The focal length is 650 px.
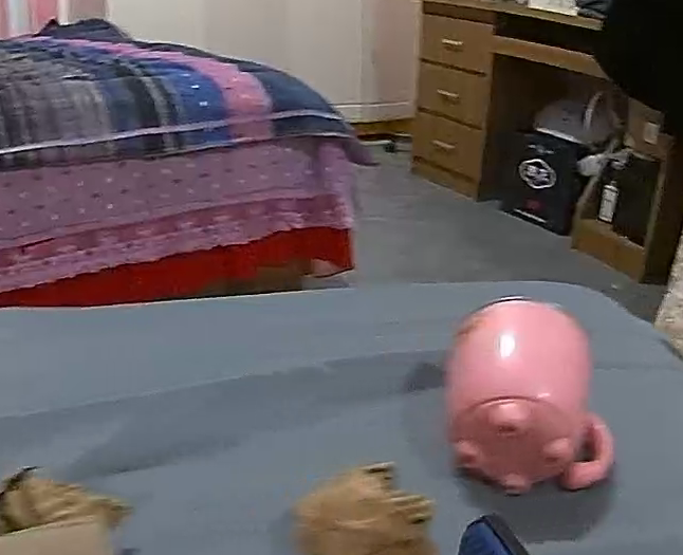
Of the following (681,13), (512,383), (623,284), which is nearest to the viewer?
(512,383)

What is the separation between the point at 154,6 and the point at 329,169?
149.8cm

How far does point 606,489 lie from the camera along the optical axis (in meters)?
0.31

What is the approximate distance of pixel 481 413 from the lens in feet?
0.96

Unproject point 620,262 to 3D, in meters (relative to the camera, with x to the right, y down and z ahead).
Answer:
(0.904, -0.064, 1.971)

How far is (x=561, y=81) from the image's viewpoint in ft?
7.49

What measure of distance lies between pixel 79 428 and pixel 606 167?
2.08 m

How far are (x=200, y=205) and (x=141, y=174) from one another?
13.4cm

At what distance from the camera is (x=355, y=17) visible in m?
2.88

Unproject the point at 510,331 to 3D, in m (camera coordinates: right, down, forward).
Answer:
(0.084, 0.025, 0.314)

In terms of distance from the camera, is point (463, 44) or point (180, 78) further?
point (463, 44)

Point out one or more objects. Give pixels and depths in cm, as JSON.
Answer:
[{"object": "pink mug", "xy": [522, 400], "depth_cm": 28.6}]

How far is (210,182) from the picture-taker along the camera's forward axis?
3.876 ft

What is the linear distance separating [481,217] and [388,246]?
0.50 meters

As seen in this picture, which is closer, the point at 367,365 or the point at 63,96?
the point at 367,365

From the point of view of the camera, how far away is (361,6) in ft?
9.45

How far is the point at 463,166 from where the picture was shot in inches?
96.91

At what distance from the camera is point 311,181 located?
130.2 cm
